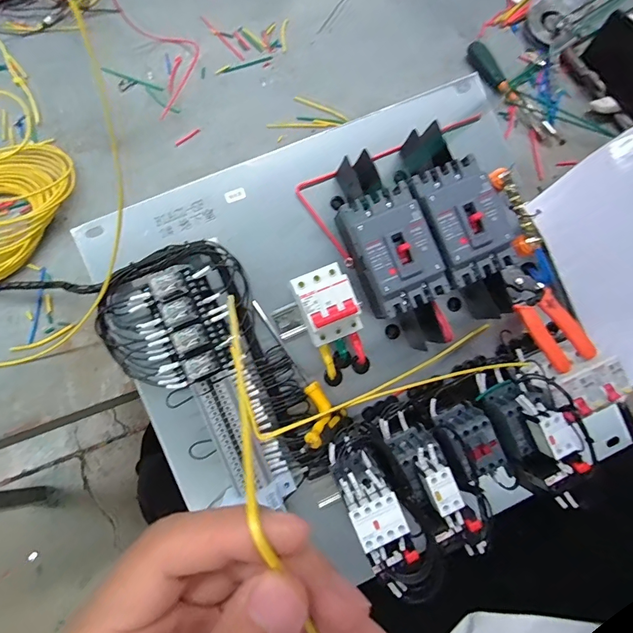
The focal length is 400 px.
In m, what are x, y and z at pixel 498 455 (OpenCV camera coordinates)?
(0.183, 0.140, 0.407)

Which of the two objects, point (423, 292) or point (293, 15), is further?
point (293, 15)

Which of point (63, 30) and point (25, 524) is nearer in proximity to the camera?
point (63, 30)

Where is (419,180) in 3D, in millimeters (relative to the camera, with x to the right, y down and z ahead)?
(110, -147, 427)

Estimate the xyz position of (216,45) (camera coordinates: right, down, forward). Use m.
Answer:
(-0.165, -0.446, 0.641)

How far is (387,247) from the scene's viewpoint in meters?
0.414

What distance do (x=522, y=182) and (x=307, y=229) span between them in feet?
0.949

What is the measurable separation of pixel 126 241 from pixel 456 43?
1.961ft

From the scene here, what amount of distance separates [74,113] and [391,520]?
698 millimetres

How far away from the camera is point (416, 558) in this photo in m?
0.363

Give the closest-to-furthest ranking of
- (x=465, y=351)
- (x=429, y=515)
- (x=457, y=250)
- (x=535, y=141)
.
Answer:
(x=429, y=515) < (x=457, y=250) < (x=465, y=351) < (x=535, y=141)

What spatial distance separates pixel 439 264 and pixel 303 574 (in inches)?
13.68

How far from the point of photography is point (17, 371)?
464 mm

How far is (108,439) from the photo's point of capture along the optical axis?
101.9 cm

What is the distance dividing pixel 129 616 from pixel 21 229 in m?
0.535

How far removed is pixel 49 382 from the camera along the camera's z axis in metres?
0.461

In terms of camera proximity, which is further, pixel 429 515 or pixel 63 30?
pixel 63 30

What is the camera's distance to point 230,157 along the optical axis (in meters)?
0.571

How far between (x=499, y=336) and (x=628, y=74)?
1.824 ft

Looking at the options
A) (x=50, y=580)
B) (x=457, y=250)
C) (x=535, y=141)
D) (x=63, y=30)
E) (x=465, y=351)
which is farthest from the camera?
(x=50, y=580)

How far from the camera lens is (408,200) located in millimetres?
423

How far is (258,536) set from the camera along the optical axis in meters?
0.121

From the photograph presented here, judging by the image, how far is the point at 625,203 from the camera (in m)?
0.525
